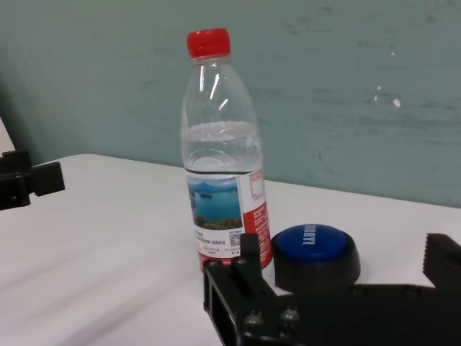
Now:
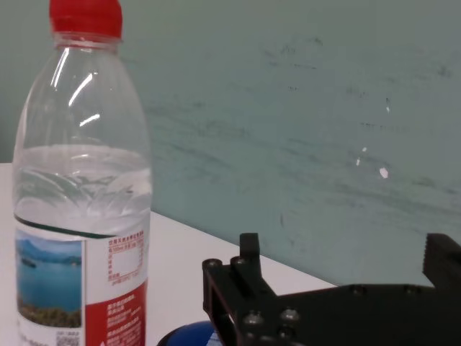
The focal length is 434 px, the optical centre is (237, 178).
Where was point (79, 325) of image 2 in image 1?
[241, 226]
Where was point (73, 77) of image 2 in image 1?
[210, 82]
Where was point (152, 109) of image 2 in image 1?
hidden
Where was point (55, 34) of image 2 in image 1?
[194, 59]
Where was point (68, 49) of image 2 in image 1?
[202, 66]
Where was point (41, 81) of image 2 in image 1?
[192, 89]
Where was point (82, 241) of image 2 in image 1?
[236, 177]
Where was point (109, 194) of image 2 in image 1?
[245, 147]
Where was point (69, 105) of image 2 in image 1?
[210, 99]
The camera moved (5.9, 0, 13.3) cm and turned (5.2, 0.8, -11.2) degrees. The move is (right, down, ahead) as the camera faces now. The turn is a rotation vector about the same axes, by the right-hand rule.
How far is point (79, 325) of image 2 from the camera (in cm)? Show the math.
In image 1: (241, 226)
Lens distortion: small
With the camera's turn undone = (241, 226) rotated by (-5.2, -0.8, 11.2) degrees = (222, 265)
Shift in x = 222 - 79 = 143 px
Pixels from centre = 222 - 237 = -15 px
Depth = (focal length * move right - pixels from centre * move ahead) / shift = (434 * 5.9 - (-15) * 13.3) / 143 = (2560.6 - (-199.5)) / 143 = 2760.1 / 143 = 19.3 cm
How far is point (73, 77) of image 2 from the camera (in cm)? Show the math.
In image 1: (210, 82)
Lens distortion: small
With the camera's turn undone = (210, 82) rotated by (-5.2, -0.8, 11.2) degrees = (220, 118)
Shift in x = 220 - 73 = 147 px
Pixels from centre = 220 - 237 = -17 px
Depth = (focal length * move right - pixels from centre * move ahead) / shift = (434 * 5.9 - (-17) * 13.3) / 147 = (2560.6 - (-226.1)) / 147 = 2786.7 / 147 = 19.0 cm
